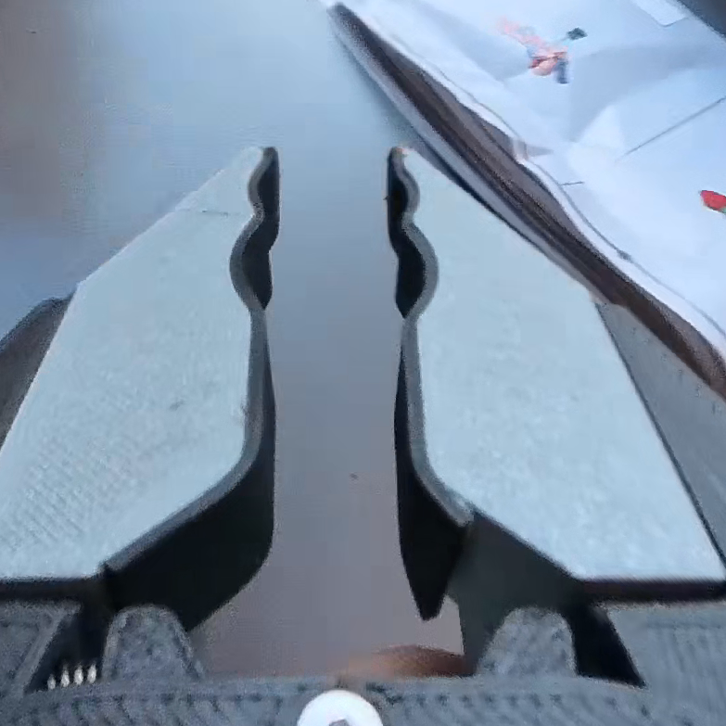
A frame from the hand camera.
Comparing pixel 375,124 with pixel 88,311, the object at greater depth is pixel 375,124.
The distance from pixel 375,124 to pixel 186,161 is six centimetres.
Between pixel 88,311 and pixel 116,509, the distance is three centimetres.
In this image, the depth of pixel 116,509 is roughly seven centimetres.
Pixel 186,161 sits nineteen centimetres from the camera.
